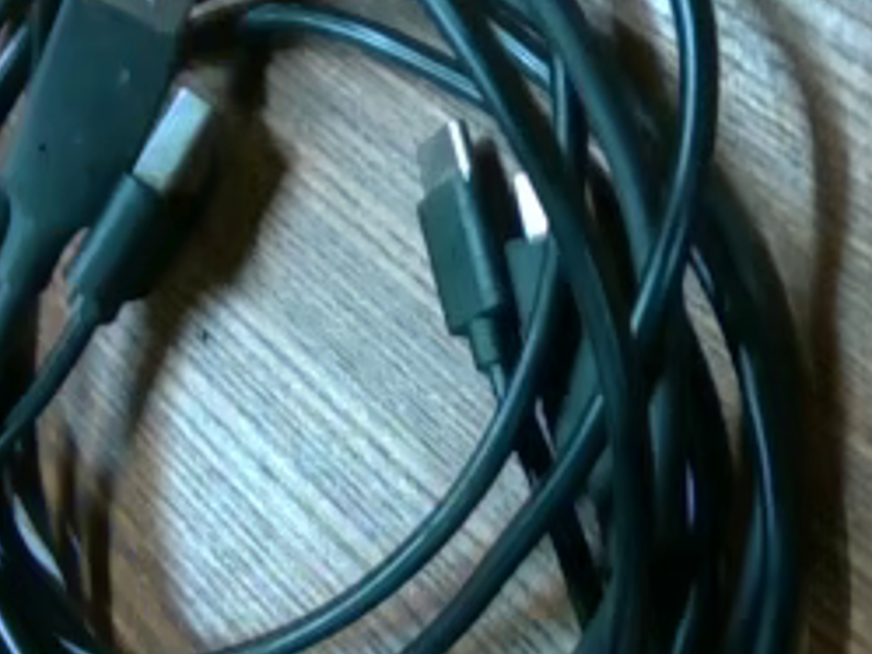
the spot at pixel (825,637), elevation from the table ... 0.0 cm
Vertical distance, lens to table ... 10.9 cm
